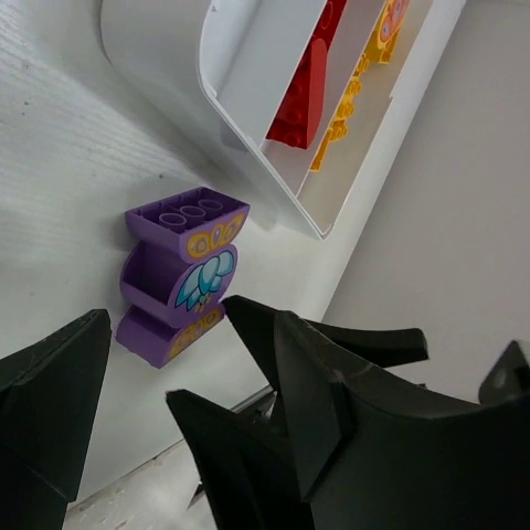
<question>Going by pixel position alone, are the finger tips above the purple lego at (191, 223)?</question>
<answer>no</answer>
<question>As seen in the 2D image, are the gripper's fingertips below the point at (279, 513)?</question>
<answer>no</answer>
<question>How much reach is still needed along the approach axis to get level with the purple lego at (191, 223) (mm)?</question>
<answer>66mm</answer>
